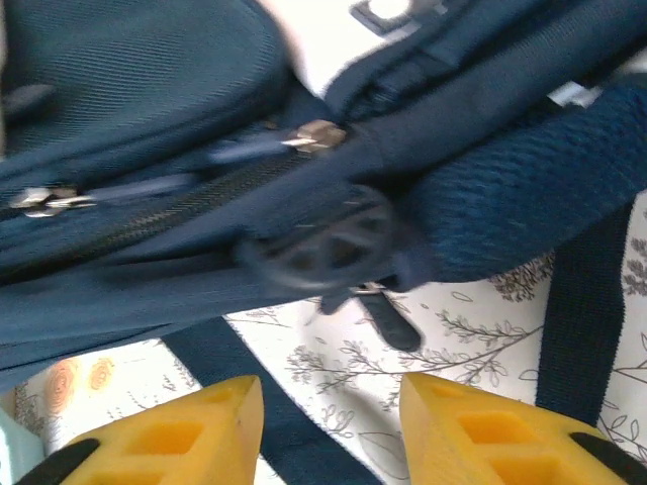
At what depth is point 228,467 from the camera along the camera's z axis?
0.066 m

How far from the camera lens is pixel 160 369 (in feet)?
0.774

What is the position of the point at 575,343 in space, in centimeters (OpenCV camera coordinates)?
(8.8, 3.6, 13.8)

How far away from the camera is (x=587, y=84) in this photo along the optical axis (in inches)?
5.58

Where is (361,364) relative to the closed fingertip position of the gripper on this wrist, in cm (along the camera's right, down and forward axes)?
(1.5, 2.0, 8.6)

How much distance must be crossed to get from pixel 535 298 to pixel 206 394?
130 millimetres

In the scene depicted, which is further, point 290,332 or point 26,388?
point 26,388

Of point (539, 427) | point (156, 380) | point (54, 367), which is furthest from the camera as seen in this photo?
point (54, 367)

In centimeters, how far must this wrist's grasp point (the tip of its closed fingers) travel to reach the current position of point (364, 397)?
8.7

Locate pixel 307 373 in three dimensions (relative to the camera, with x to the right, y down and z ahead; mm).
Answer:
(-9, 63, 190)

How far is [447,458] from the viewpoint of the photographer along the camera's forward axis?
0.061 metres

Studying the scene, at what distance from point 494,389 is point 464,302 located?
1.40 inches

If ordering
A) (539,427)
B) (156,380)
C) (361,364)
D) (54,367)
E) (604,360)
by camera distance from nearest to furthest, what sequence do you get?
(539,427) < (604,360) < (361,364) < (156,380) < (54,367)

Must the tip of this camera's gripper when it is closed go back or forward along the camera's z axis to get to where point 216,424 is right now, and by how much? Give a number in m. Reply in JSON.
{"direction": "back", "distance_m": 0.026}

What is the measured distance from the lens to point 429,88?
0.143m

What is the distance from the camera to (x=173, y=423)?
0.232ft

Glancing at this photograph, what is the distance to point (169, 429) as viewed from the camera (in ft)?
0.233

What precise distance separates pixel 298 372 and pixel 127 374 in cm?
12.7

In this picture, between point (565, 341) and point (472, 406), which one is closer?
point (472, 406)

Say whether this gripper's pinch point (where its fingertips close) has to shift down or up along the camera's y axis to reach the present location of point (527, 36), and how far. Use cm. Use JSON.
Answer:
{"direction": "up", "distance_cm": 11.0}

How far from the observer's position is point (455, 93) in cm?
13.9

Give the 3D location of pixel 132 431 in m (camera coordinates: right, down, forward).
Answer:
(-0.033, 0.032, 0.066)

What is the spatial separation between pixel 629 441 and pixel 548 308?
0.047m

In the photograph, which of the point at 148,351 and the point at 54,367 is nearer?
the point at 148,351

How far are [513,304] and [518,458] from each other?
0.110 m

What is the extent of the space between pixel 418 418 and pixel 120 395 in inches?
9.06

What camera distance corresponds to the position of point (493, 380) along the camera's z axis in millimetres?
151
